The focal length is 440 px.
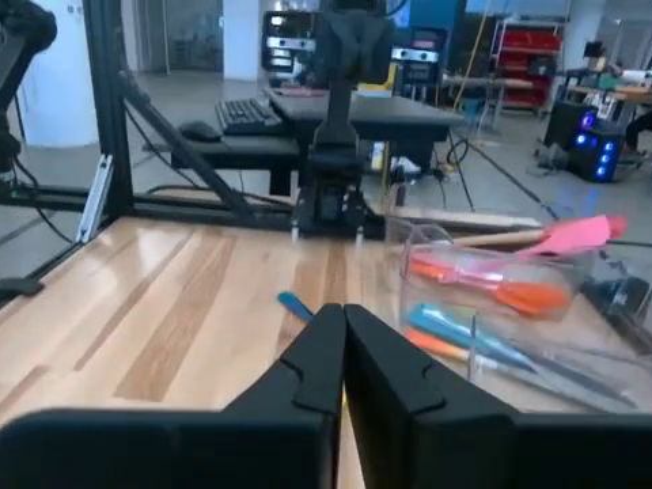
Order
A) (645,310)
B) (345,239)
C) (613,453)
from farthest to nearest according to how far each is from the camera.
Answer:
(345,239) > (645,310) > (613,453)

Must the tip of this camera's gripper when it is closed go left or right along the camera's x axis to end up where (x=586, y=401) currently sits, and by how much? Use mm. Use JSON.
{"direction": "right", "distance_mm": 241}

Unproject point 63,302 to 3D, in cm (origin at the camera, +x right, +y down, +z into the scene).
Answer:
(-31.1, 6.8, 50.5)

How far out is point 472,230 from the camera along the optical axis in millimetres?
783

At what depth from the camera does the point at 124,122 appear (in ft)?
2.263

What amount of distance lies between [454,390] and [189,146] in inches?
27.70

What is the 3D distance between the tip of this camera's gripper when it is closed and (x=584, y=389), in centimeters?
43.7

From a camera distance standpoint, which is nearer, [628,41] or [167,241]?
[167,241]

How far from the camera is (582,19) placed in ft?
17.010

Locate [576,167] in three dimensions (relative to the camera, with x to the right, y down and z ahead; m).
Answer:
(2.594, -0.798, 4.729)

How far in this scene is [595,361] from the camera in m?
0.492

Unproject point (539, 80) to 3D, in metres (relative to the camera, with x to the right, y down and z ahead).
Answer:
(2.667, -2.049, 5.675)

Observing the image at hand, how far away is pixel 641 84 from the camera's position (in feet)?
14.761

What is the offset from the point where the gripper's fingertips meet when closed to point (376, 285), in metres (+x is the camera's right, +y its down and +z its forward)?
(0.063, 0.037, 0.494)

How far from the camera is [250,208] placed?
747 millimetres

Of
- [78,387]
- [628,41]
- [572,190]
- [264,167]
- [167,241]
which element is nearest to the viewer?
[78,387]

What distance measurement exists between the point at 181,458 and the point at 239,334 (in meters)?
0.461

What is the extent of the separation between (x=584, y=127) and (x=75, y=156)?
15.841ft

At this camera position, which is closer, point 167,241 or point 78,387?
point 78,387

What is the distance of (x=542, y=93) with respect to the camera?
5724mm

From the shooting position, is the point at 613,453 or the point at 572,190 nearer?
the point at 613,453

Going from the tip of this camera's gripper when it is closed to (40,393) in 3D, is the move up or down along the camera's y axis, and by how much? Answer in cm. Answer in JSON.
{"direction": "down", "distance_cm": 11.3}

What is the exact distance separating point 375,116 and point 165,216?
0.570m

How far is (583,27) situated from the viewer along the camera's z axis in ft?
17.098

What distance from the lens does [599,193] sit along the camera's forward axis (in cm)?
417.0

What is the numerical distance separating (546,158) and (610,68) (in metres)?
1.239

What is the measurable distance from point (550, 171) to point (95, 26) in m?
4.946
